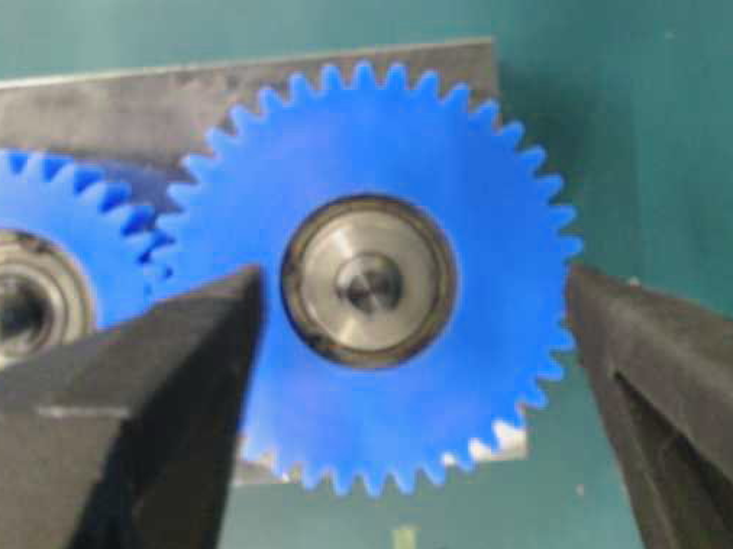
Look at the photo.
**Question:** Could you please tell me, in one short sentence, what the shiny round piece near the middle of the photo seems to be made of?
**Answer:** It seems to be made of metal.

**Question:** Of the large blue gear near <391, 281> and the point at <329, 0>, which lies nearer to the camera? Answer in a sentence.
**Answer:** The large blue gear near <391, 281> is closer to the camera.

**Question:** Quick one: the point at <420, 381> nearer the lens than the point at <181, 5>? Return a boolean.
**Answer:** true

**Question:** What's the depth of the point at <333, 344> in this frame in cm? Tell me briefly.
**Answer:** Somewhere near 18.2 centimetres.

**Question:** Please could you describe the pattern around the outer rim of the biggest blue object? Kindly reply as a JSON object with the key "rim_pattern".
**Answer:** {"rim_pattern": "evenly spaced teeth"}

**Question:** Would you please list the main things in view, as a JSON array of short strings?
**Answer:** ["two blue gears", "round silvery hubs", "grey base piece", "dark gripper fingers", "green-blue surface"]

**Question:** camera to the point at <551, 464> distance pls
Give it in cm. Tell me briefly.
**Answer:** Roughly 25.2 centimetres from the viewpoint.

